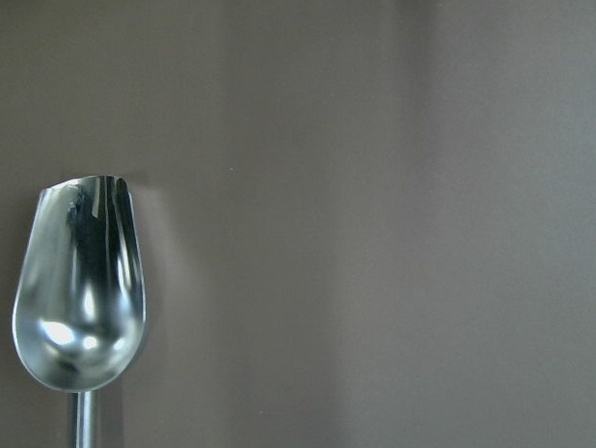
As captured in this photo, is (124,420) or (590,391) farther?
(124,420)

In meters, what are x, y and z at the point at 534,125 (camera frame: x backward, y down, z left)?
(-0.287, -0.064, -0.153)

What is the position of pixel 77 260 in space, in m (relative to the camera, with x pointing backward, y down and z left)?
(-0.323, 0.026, 0.159)

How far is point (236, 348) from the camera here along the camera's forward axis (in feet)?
1.08

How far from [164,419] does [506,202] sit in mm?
295

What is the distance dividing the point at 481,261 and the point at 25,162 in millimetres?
343

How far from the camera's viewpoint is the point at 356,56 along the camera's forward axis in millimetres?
300

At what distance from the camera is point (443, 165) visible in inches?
11.71

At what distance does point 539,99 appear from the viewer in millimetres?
285

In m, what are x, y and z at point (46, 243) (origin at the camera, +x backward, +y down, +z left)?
(-0.327, 0.014, 0.184)

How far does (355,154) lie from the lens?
30.5cm

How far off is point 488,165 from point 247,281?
0.18 metres

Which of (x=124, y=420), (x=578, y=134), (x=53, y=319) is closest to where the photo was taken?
(x=578, y=134)

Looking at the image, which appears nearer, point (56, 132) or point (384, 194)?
point (384, 194)

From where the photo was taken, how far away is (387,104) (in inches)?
11.80

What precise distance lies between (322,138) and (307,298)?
11.3 centimetres

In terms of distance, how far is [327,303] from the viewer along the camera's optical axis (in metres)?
0.32

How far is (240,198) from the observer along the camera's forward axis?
320mm

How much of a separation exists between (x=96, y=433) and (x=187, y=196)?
0.666 feet

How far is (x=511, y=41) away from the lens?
0.936 ft

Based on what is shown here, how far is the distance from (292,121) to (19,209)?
0.734ft

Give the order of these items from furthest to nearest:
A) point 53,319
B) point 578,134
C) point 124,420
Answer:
point 124,420 > point 53,319 > point 578,134

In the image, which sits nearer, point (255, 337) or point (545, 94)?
point (545, 94)
